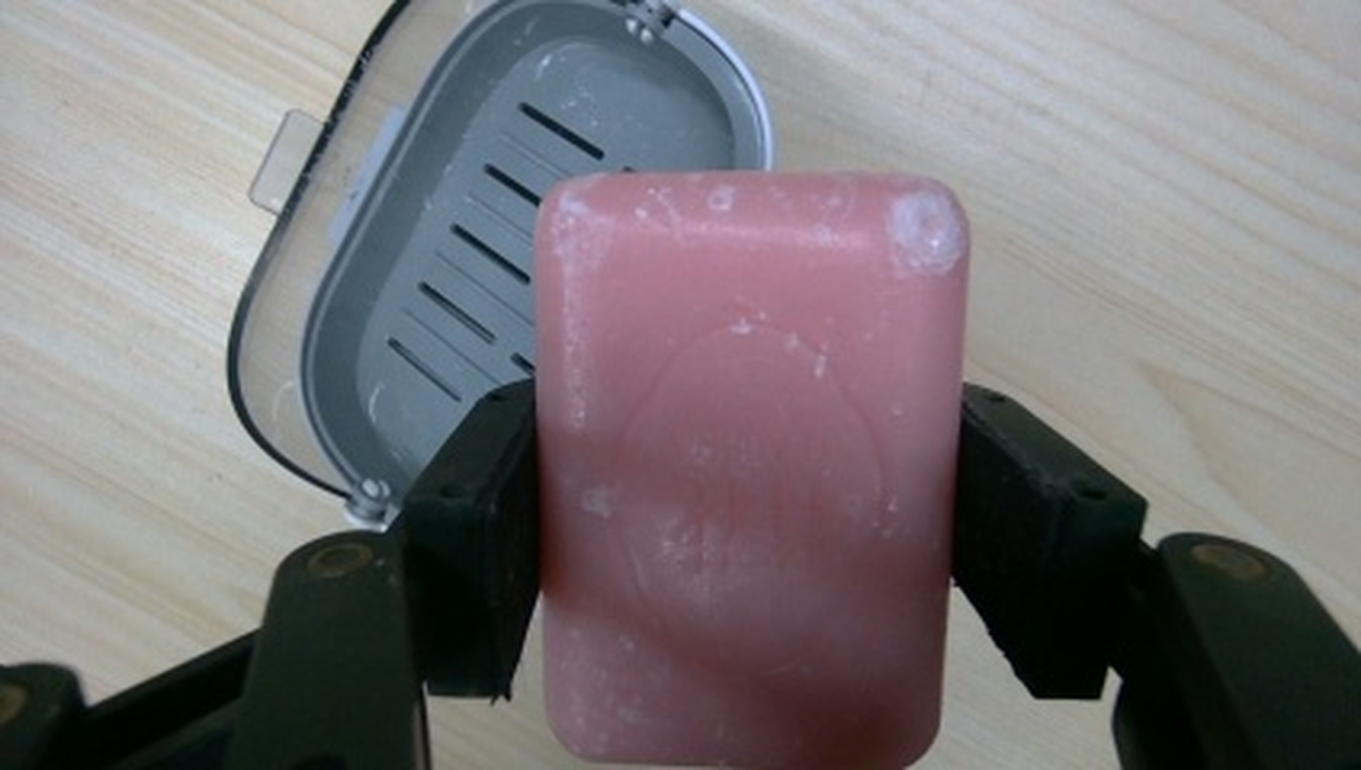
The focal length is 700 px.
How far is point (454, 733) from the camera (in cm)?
22.0
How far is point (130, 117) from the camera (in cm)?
19.7
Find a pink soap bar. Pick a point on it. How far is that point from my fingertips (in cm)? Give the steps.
Where the fingertips would meet: pixel (734, 438), depth ~ 11.2 cm
Pink soap bar: pixel (752, 293), depth ~ 7.2 cm
Forward = object depth - fingertip depth = 7.2 - 11.2 = -4.0 cm
Right of the fingertips ~ -0.1 cm
Down from the fingertips ~ -1.8 cm
Total distance = sqrt(forward**2 + right**2 + down**2) = sqrt((-4.0)**2 + (-0.1)**2 + (-1.8)**2) = 4.4 cm
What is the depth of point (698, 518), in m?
0.076
